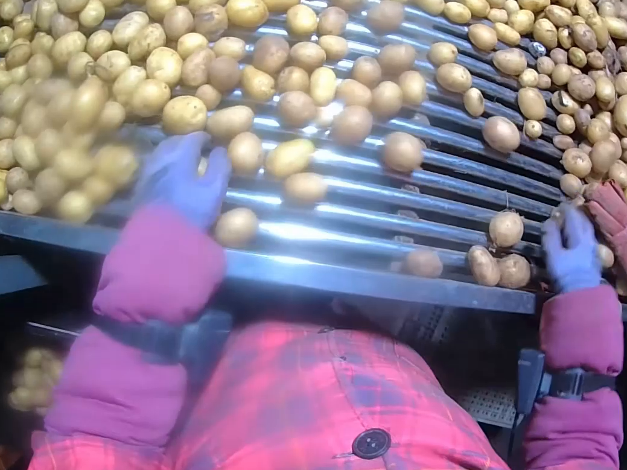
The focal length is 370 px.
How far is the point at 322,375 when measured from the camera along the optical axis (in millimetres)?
237

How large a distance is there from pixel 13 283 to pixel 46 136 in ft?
0.618

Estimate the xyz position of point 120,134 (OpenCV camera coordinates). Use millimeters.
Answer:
(-222, -118, 378)

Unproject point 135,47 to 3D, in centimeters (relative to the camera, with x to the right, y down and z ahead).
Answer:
(-20.9, -22.5, 36.4)

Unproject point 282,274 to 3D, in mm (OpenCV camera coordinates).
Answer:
(-30, 38, 360)

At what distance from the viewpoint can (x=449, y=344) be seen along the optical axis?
3.296ft

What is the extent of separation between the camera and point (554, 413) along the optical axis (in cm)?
27.9

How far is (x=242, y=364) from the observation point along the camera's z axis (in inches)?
13.72

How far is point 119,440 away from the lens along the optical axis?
0.210 metres

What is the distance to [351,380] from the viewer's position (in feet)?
0.718

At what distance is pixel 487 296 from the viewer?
14.87 inches

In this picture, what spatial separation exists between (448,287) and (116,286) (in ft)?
1.041

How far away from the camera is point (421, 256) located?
39.5 cm

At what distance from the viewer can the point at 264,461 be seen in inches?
6.83

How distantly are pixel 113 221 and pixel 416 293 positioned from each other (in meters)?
0.334
